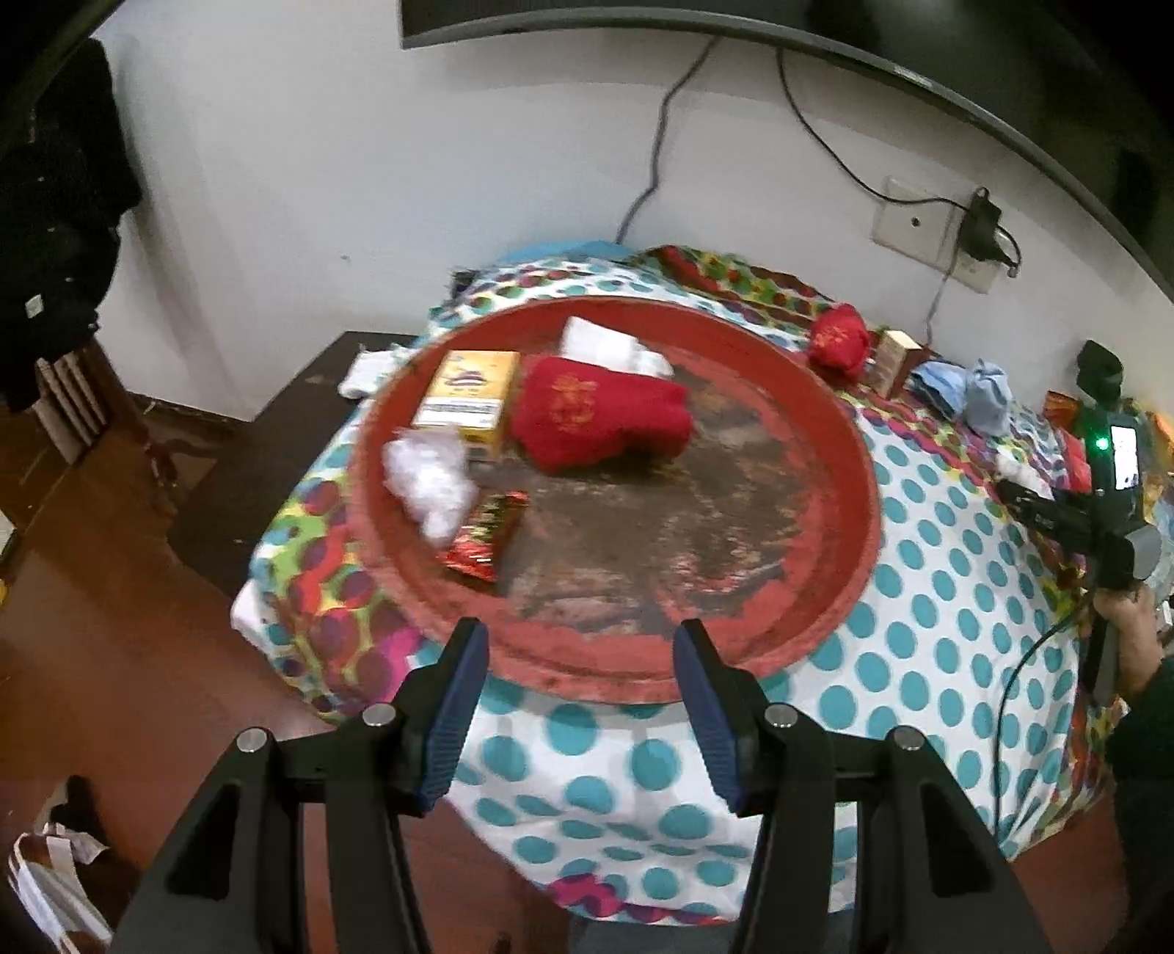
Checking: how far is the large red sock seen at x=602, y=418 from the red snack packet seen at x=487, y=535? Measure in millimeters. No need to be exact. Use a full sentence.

The direct distance between the large red sock seen at x=602, y=418 and the red snack packet works out to 89 mm.

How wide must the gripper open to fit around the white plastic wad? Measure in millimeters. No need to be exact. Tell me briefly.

Edge to edge, the white plastic wad spans 43 mm.

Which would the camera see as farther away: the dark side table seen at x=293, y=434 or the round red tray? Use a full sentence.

Checking the dark side table against the round red tray, the farther from the camera turns out to be the dark side table.

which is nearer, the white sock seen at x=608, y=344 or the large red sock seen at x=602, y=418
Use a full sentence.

The nearer to the camera, of the white sock seen at x=608, y=344 and the large red sock seen at x=602, y=418, is the large red sock.

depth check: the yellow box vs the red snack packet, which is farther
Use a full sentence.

Between the yellow box and the red snack packet, the more distant from the lens is the yellow box.

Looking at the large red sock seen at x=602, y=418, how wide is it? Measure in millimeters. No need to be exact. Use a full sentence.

The width of the large red sock seen at x=602, y=418 is 59 mm.

